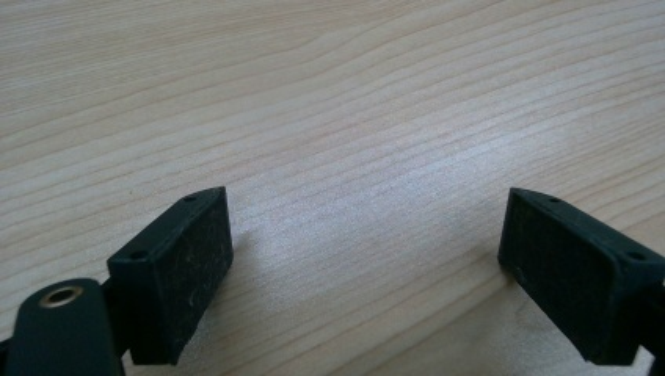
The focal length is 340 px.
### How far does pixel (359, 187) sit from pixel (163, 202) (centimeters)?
6.5

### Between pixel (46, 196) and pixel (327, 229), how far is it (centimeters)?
9.5

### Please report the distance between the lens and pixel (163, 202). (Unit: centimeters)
11.2

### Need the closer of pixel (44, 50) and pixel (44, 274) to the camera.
pixel (44, 274)

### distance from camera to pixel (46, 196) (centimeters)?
11.3

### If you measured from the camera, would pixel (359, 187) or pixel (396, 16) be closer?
pixel (359, 187)

